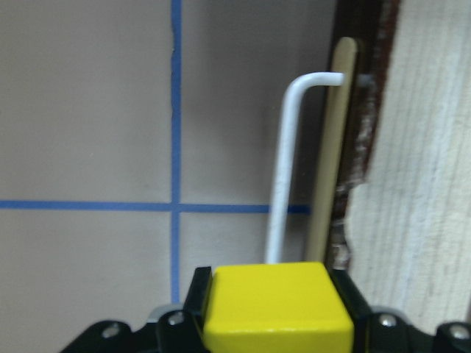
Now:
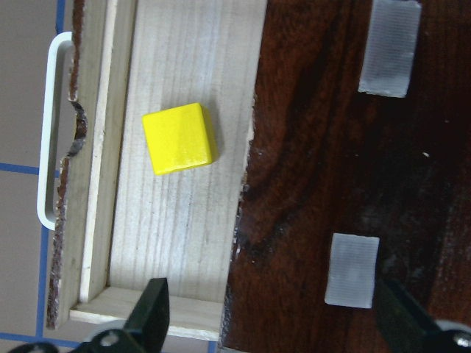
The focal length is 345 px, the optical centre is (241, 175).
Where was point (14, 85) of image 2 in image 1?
[126, 101]
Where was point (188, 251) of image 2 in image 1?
[407, 295]
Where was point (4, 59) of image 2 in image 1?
[110, 68]
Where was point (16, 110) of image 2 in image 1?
[131, 131]
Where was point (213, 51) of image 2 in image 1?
[460, 73]
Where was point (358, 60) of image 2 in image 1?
out of view
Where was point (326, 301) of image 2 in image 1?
out of view
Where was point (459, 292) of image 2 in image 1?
out of view
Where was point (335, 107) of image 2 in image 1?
out of view
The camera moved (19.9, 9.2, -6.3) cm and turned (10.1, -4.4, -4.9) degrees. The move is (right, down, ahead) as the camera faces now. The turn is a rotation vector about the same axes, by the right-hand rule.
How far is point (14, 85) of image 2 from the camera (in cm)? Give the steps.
Same point in image 1: (126, 101)
Lens distortion: small
Without the rotation = (126, 101) rotated by (-10.1, 4.4, 4.9) degrees = (161, 156)
Shift in x = 161 - 14 = 147 px
Pixels from centre = 161 - 241 = -80 px
Depth = (focal length * move right - pixels from centre * move ahead) / shift = (345 * 19.9 - (-80) * (-6.3)) / 147 = (6865.5 - 504) / 147 = 6361.5 / 147 = 43.3 cm
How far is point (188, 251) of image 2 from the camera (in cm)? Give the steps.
Same point in image 1: (407, 295)
Lens distortion: small
Without the rotation = (407, 295) rotated by (-10.1, 4.4, 4.9) degrees = (442, 393)
Shift in x = 442 - 188 = 254 px
Pixels from centre = 442 - 241 = 201 px
Depth = (focal length * move right - pixels from centre * move ahead) / shift = (345 * 19.9 - 201 * (-6.3)) / 254 = (6865.5 - (-1266.3)) / 254 = 8131.8 / 254 = 32.0 cm
